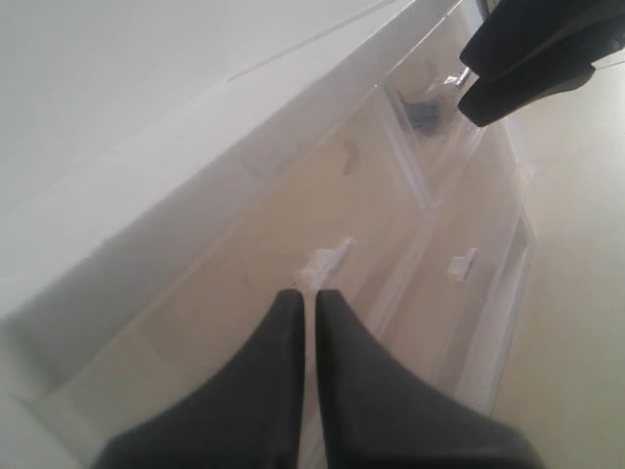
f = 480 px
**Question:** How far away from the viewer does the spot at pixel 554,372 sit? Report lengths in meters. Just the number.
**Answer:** 0.316

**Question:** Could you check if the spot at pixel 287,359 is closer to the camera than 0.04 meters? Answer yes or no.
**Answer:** No.

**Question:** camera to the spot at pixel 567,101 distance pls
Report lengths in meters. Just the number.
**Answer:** 0.637

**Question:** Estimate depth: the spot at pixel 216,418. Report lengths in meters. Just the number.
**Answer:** 0.061

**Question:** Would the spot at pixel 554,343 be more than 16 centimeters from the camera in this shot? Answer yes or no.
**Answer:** Yes.

